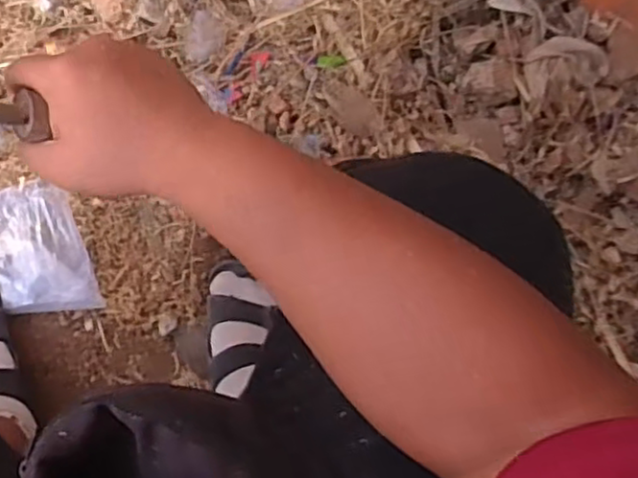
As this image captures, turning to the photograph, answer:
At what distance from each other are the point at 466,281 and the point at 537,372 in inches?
1.80

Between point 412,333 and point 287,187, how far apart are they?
91mm

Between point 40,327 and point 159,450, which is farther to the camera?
point 40,327

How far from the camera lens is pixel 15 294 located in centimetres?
75.2

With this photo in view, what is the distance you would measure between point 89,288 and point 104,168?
1.455ft

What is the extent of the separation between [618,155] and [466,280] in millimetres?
651

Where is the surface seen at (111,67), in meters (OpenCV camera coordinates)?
(-0.114, -0.095, 0.354)

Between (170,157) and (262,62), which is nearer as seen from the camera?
(170,157)

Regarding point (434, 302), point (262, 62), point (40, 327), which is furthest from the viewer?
point (262, 62)

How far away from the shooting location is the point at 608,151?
2.977 ft

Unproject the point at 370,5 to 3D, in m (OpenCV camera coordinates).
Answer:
(0.061, -0.293, 0.849)

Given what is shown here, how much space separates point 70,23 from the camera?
0.816 meters

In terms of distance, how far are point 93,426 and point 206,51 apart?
23.53 inches

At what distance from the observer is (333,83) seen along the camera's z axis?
0.855 metres

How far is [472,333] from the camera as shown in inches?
12.87

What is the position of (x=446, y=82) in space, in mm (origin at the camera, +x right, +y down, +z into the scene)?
(152, -198, 879)

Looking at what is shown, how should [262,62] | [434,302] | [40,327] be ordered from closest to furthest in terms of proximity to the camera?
[434,302] → [40,327] → [262,62]

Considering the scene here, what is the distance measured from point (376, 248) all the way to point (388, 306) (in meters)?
0.027

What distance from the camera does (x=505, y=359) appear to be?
0.326 meters

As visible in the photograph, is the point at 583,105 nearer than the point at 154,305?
No

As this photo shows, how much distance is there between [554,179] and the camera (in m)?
0.910

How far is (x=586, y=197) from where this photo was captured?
0.922 m

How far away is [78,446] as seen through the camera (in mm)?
337
